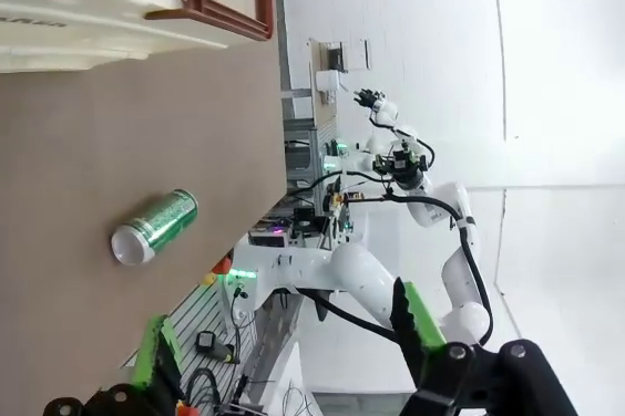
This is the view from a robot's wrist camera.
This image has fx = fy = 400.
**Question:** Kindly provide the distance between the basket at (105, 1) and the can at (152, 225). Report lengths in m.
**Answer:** 0.320

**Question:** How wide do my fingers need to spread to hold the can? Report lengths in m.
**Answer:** 0.052

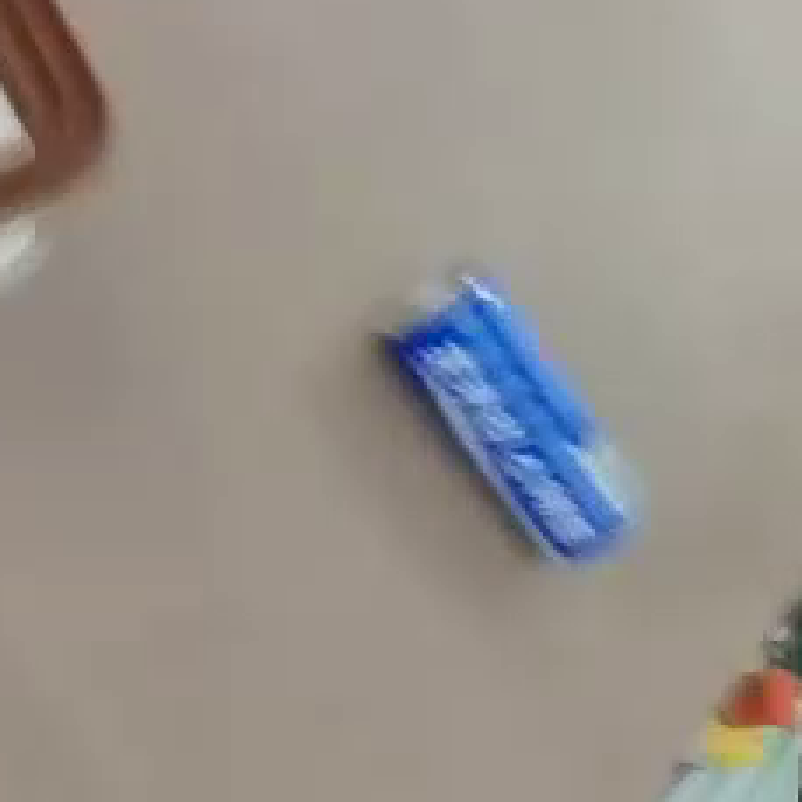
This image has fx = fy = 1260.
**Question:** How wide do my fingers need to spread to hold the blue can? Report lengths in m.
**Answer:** 0.054

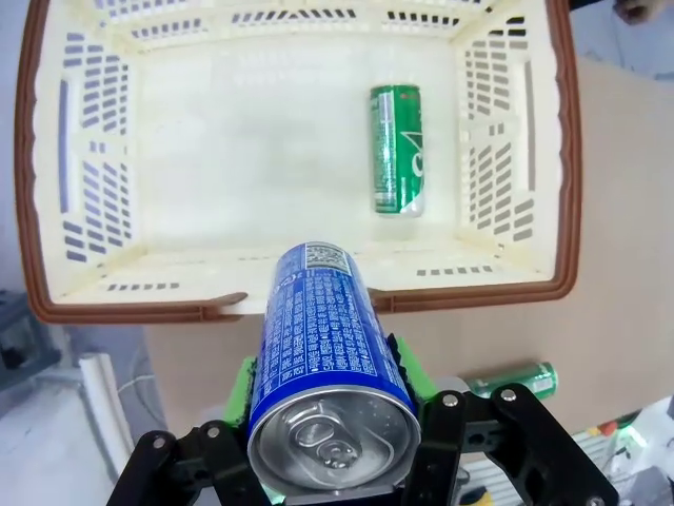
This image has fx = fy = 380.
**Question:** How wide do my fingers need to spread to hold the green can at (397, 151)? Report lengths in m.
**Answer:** 0.050

